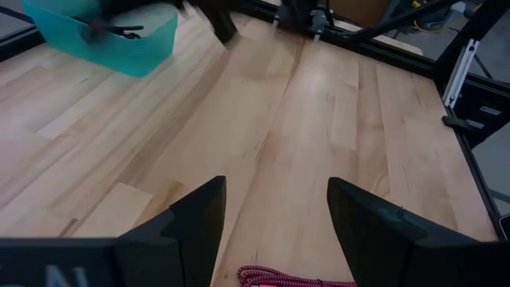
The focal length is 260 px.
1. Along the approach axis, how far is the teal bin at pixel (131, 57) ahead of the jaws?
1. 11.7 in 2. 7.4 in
1
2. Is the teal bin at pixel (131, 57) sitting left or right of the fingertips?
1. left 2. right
1
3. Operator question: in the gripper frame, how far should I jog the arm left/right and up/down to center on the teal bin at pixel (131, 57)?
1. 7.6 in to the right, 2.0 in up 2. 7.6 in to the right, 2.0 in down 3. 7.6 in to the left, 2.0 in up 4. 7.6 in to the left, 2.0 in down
3
